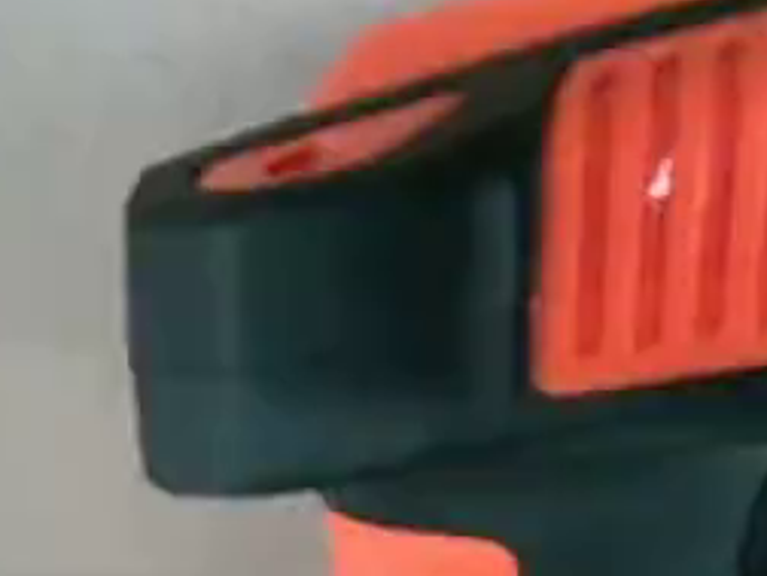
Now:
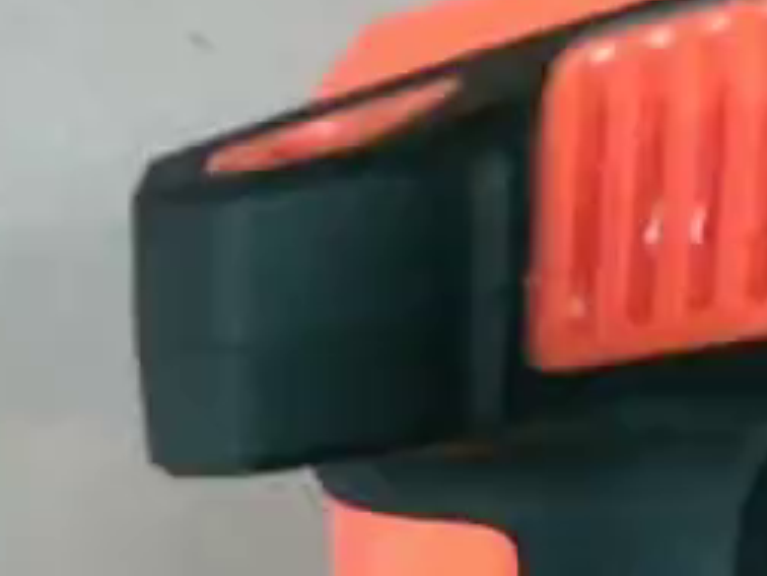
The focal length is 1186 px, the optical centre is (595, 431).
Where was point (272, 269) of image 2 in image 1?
moved
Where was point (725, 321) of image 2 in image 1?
moved
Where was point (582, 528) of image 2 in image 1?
moved
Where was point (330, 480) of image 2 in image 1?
on the gripper
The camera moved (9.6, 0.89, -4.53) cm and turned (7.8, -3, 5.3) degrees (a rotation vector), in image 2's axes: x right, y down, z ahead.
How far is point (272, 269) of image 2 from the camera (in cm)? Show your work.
Same point in image 1: it moved, so can't triangulate
Estimated depth ≈ 8.8 cm
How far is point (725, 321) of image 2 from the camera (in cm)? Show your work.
Same point in image 1: it moved, so can't triangulate
Estimated depth ≈ 8.5 cm
